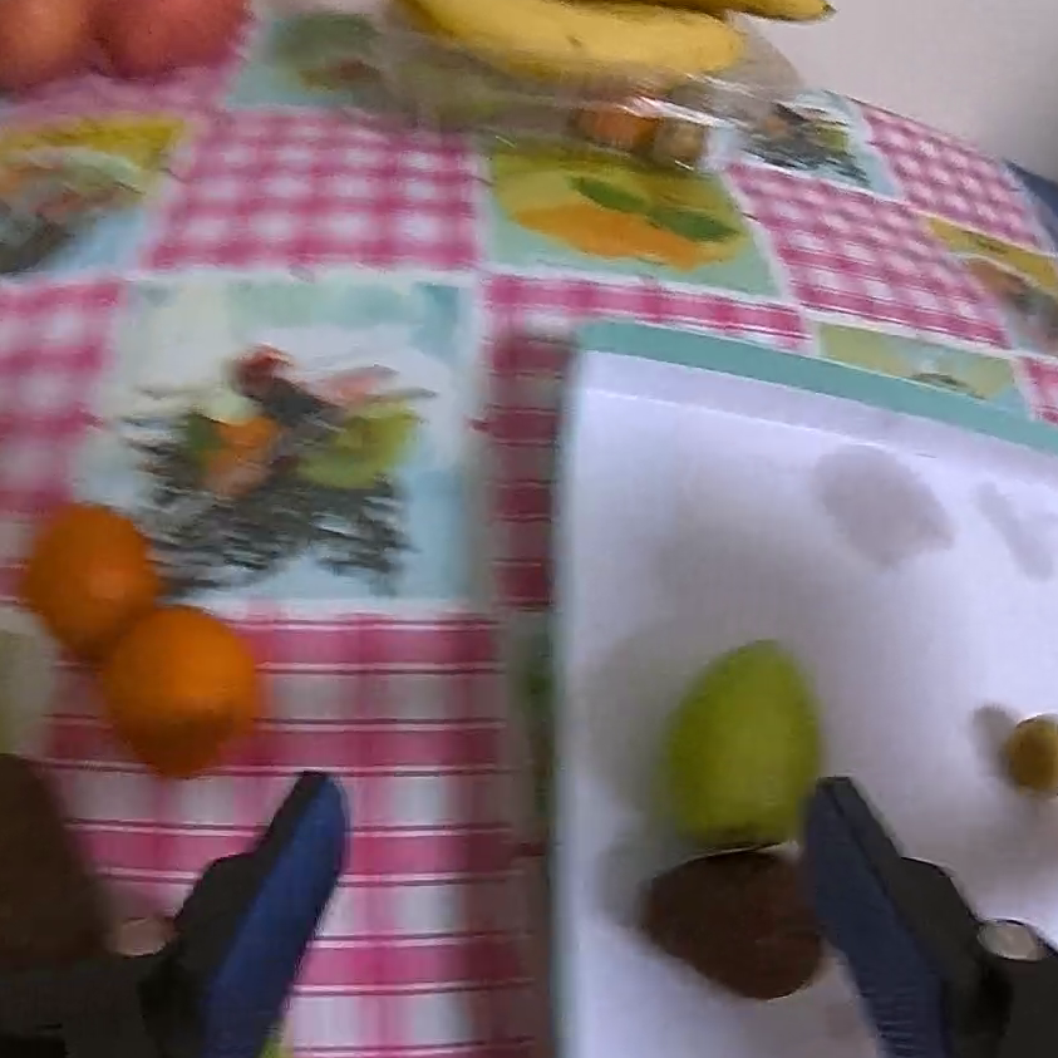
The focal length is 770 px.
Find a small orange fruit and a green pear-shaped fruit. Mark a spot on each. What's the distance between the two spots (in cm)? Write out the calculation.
Small orange fruit: at (90, 579), depth ≈ 15.4 cm
Green pear-shaped fruit: at (746, 721), depth ≈ 16.2 cm
Gap in the image plane ≈ 15.2 cm
Depth gap = 16.2 - 15.4 = 0.8 cm
Total distance = sqrt(gap in the image plane^2 + depth gap^2) = sqrt(15.2^2 + 0.8^2) = 15.2 cm
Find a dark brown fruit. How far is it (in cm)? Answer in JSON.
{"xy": [732, 919], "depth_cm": 15.0}
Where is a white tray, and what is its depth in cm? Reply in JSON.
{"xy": [963, 567], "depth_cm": 24.3}
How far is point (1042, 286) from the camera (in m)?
0.367
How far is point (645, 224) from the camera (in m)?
0.283
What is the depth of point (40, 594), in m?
0.152
